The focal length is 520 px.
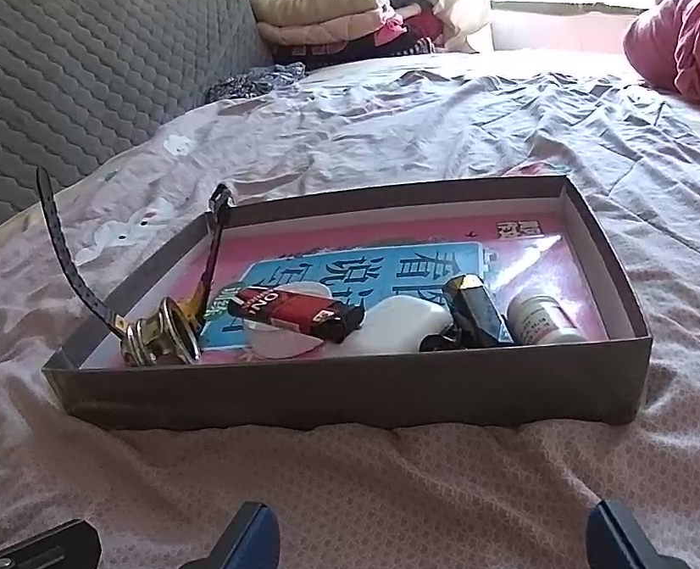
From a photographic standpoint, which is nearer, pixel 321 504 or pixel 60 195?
pixel 321 504

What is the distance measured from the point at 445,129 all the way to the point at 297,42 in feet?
4.827

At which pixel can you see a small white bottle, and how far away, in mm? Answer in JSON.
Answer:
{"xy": [544, 320], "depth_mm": 205}

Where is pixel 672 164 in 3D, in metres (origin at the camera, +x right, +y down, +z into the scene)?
(0.331, -0.142, 0.466)

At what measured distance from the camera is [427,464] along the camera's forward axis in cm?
18.9

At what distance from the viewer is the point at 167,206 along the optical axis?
0.589 m

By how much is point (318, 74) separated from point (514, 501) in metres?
1.698

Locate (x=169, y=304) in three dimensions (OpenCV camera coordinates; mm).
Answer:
(-96, 8, 264)

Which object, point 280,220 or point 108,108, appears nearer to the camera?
point 280,220

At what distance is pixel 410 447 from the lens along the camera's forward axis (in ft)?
0.652

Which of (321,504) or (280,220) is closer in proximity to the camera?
(321,504)

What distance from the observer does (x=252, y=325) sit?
0.873 feet

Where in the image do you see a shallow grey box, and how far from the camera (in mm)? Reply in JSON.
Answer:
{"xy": [349, 396], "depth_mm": 210}

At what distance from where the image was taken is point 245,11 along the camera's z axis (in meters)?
1.675

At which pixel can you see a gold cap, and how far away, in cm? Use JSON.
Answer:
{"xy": [471, 300], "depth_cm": 23.9}

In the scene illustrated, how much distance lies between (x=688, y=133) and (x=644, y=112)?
4.23 inches

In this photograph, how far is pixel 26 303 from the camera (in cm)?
42.9

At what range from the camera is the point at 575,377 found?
0.606 feet

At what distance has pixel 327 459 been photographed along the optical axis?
8.05 inches

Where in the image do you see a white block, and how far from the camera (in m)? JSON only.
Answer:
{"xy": [400, 320], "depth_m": 0.237}

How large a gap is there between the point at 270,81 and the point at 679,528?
1.609 meters
